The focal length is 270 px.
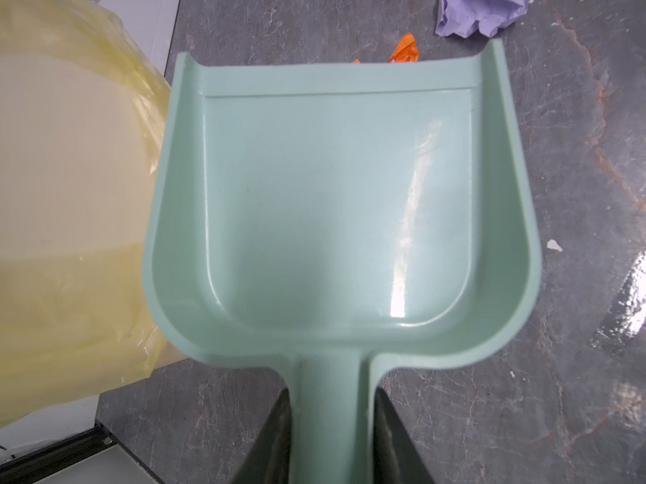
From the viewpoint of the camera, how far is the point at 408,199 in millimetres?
118

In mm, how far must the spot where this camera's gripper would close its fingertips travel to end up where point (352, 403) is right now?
17

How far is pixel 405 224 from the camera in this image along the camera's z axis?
0.12 m

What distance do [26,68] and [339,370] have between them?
0.526 feet

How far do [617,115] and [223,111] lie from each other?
27.2cm

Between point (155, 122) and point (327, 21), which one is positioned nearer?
point (155, 122)

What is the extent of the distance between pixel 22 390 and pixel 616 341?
1.091ft

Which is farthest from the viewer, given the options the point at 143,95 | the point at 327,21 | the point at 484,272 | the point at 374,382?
the point at 327,21

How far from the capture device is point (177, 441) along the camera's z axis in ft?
1.22

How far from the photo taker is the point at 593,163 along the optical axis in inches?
7.64

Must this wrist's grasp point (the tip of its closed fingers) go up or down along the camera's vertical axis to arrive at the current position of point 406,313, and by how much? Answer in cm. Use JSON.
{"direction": "up", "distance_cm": 2.4}

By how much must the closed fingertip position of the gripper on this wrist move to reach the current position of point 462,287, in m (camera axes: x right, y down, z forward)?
(0.055, -0.034, 0.017)

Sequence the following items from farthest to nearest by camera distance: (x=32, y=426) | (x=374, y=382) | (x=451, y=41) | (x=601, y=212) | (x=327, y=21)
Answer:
(x=32, y=426) → (x=327, y=21) → (x=451, y=41) → (x=601, y=212) → (x=374, y=382)

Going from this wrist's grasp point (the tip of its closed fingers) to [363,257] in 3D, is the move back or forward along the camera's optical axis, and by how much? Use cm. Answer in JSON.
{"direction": "forward", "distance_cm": 2.4}

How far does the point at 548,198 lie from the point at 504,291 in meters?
0.17

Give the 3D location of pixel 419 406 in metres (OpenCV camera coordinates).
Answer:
(0.086, 0.136, 0.232)

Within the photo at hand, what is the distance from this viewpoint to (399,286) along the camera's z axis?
11.4 centimetres

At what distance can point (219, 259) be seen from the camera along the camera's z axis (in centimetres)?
12.5

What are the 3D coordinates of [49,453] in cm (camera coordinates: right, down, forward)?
(-43.8, 31.9, 44.7)

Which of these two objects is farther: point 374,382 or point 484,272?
point 484,272

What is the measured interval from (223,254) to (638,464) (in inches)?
11.30

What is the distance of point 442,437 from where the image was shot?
0.726 feet

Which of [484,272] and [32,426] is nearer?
[484,272]

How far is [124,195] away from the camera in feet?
0.45

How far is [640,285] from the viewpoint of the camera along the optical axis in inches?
6.85

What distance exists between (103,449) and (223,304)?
593 millimetres

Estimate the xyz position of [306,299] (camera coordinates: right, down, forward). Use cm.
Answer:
(-0.7, 2.4, 11.9)
